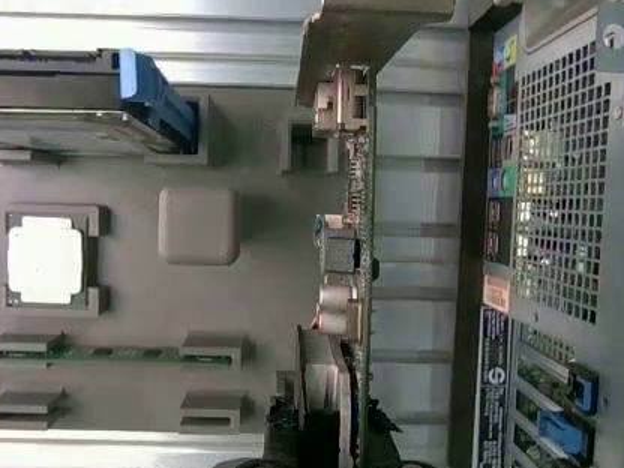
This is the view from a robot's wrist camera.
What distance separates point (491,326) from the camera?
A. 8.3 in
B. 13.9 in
B

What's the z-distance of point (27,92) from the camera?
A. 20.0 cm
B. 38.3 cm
A

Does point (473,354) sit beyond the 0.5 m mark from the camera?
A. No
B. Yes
A

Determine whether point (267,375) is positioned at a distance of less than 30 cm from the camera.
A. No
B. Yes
A

